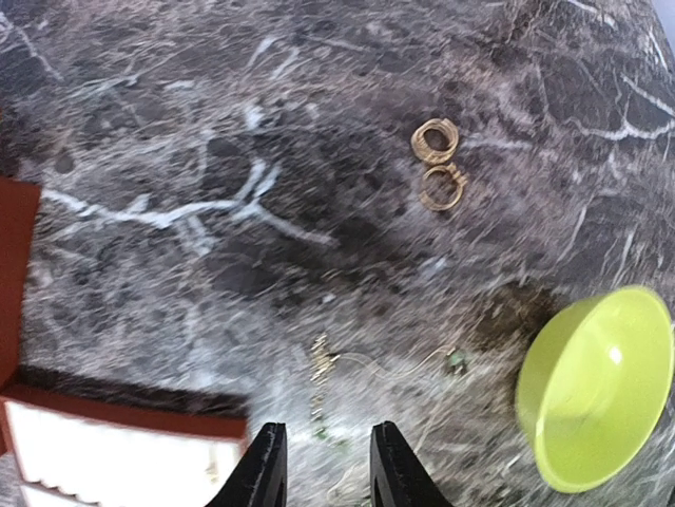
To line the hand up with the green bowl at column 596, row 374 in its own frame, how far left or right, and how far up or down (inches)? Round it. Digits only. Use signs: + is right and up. (7, -2)
